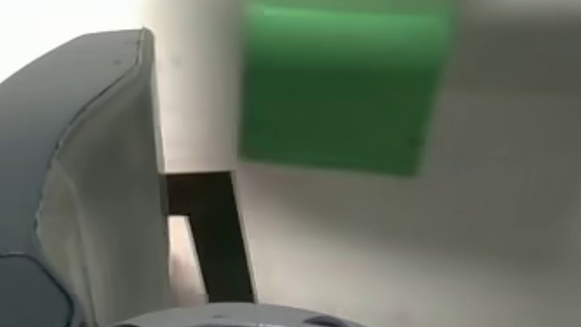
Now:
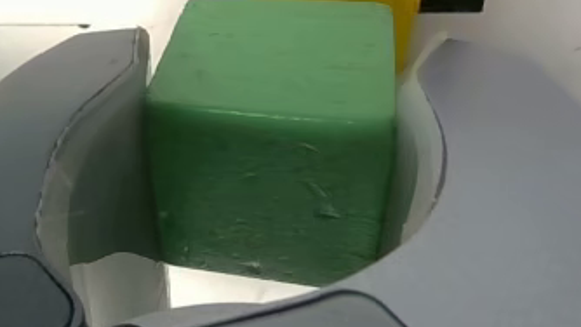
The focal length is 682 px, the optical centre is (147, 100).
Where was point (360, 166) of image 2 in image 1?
moved
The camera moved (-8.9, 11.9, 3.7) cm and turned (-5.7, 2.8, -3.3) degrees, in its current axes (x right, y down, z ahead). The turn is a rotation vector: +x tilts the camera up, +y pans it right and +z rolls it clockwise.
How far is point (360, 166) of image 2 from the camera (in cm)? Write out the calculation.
Same point in image 1: it moved, so can't triangulate
Depth by eye ~ 10.3 cm
